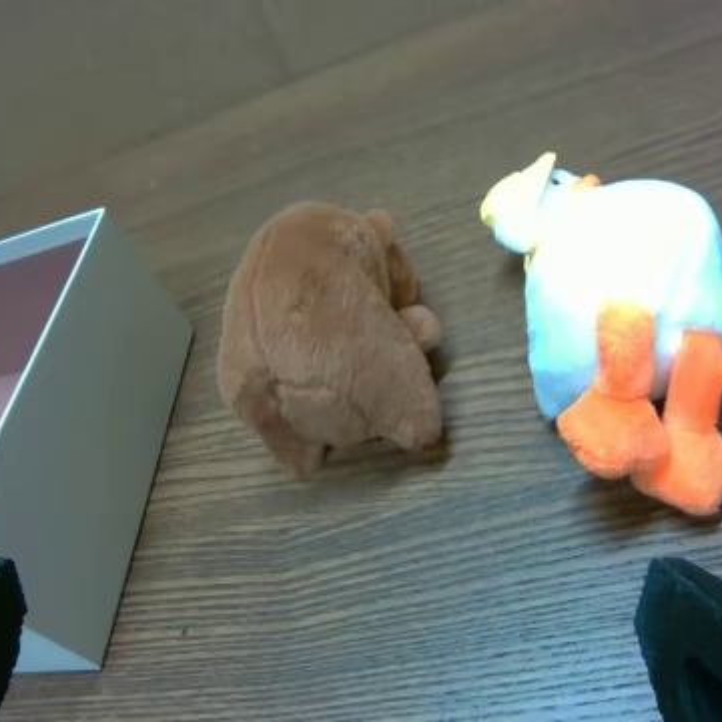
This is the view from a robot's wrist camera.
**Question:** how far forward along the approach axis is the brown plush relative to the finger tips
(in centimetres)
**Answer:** Around 14.4 cm forward.

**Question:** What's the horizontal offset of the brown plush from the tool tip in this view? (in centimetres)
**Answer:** About 0.2 cm right, I think.

